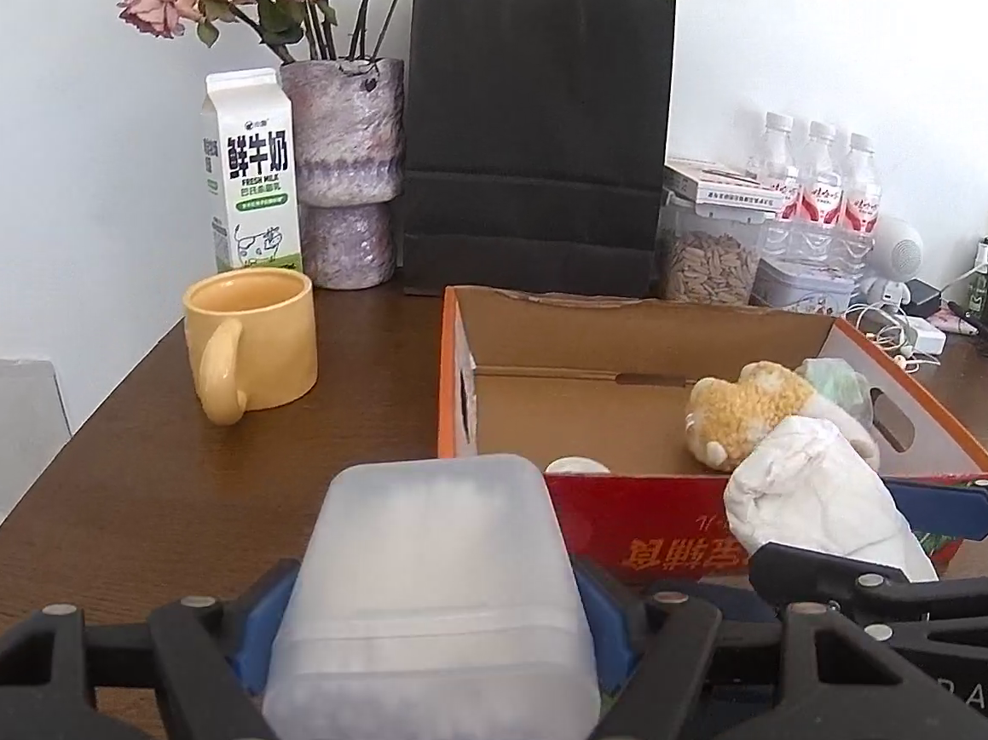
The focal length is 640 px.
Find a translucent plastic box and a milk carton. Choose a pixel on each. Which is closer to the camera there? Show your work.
Translucent plastic box: pixel (436, 595), depth ≈ 10.6 cm
Milk carton: pixel (253, 174), depth ≈ 54.0 cm
Depths: 10.6 < 54.0
Closer: translucent plastic box
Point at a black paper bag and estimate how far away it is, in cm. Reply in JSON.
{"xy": [534, 144], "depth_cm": 57.0}
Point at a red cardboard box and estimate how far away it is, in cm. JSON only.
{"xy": [654, 553], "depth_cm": 28.5}
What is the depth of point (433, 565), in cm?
11.3
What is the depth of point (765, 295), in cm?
62.4
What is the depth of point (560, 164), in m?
0.577
